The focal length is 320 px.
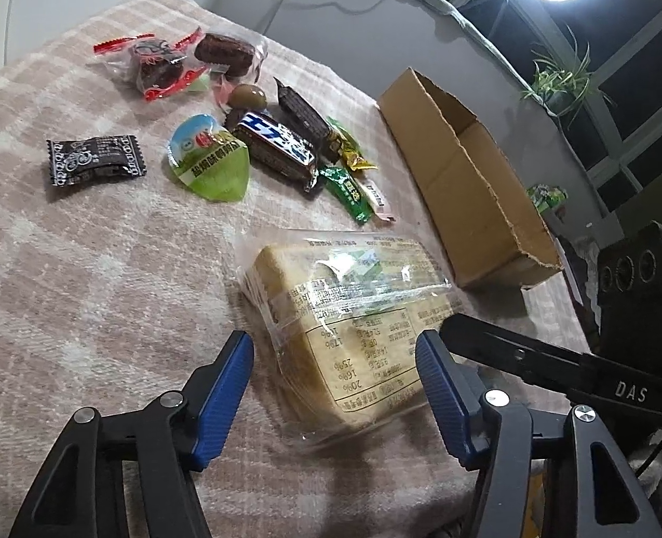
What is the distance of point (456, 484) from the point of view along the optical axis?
0.490 ft

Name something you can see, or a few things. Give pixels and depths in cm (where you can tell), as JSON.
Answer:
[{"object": "chocolate bar", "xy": [276, 146], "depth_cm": 18.1}, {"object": "black sachet", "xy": [94, 160], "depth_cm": 11.2}, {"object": "green jelly cup", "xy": [210, 160], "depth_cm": 14.8}, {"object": "worktop", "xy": [57, 282]}, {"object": "wrapped bread pack", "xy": [348, 318], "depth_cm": 12.3}]

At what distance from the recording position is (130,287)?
0.363 feet

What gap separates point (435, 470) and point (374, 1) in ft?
2.656

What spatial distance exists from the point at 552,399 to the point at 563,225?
38.18 inches

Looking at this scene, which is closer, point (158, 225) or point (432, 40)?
point (158, 225)

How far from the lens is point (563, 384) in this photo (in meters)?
0.099

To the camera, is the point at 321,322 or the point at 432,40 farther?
the point at 432,40

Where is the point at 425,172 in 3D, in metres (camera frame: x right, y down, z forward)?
(0.090, -0.091, 0.285)

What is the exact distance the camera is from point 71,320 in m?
0.090

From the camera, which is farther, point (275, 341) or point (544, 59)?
point (544, 59)

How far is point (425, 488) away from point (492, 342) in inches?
3.51

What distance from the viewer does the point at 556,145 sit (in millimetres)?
791

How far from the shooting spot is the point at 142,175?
13.4 centimetres

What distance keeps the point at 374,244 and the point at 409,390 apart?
72 mm

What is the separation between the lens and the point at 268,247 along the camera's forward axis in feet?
0.420

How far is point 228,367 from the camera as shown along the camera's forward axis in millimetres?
93

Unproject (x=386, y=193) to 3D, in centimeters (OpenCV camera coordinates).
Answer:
(4.6, -6.2, 25.8)
